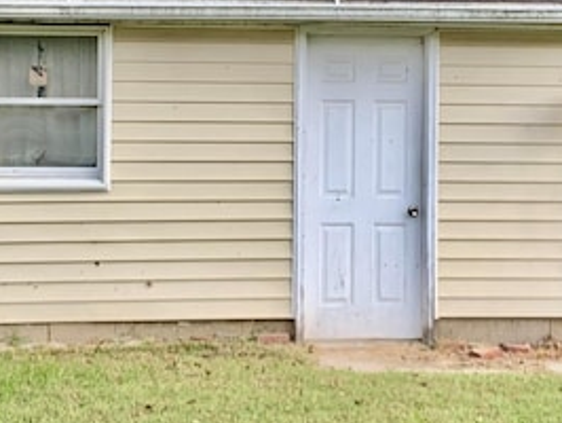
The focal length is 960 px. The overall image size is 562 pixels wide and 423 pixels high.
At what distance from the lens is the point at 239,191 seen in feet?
22.0

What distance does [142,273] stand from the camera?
263 inches

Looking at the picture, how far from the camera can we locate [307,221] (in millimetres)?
6806

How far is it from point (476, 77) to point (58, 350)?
11.3 feet

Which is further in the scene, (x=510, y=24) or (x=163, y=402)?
(x=510, y=24)

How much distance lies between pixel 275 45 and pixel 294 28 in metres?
0.18

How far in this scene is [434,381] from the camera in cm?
603

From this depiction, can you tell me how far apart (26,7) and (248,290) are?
8.07 ft

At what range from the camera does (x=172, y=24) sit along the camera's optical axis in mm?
6444

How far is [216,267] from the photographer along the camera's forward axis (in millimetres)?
6759

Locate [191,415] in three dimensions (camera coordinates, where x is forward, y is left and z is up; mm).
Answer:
(5262, 483, -1075)

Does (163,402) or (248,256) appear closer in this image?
(163,402)

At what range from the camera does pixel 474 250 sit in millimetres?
6961

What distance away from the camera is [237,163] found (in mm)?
6688

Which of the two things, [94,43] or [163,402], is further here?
[94,43]

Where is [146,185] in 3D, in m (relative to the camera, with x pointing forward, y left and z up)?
(6.61, 0.93, 0.19)

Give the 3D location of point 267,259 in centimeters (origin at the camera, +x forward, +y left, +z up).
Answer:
(681, 10, -32)

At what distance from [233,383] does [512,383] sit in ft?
5.57

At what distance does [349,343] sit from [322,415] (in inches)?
63.2

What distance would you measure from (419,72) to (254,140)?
4.19ft

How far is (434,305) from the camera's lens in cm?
693
